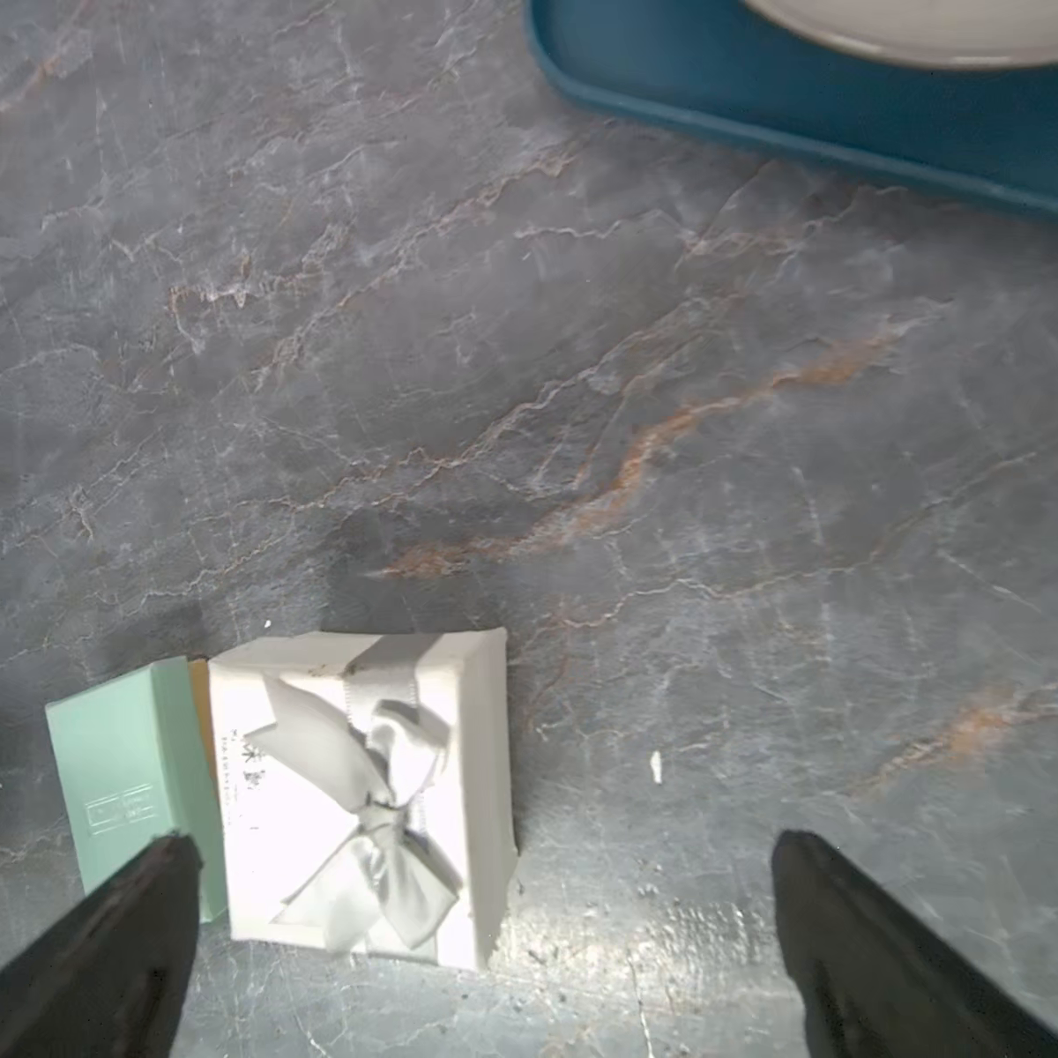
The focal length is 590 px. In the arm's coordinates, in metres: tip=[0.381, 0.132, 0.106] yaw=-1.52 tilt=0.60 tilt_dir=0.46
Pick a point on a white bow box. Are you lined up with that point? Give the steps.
White bow box: at (362, 796)
Going straight down, the gripper lands at: (574, 724)
Gap right in the image ≈ -0.046 m
Gap up in the image ≈ -0.008 m
Image right, in the arm's axes = (cos(yaw), sin(yaw)) = (cos(-1.52), sin(-1.52)) = (0.051, -0.999)
Image up, in the arm's axes = (-sin(yaw), cos(yaw)) = (0.999, 0.051)
Move = gap right × image right + gap up × image up = -0.046 × (0.051, -0.999) + (-0.008) × (0.999, 0.051) = (-0.010, 0.046) m
New position = tip + move = (0.381, 0.132) + (-0.010, 0.046) = (0.371, 0.178) m
Distance to move = √((-0.010)² + 0.046²) = 0.047 m
Lined up (within 0.02 m)? 0.047 ≥ 0.02, so no
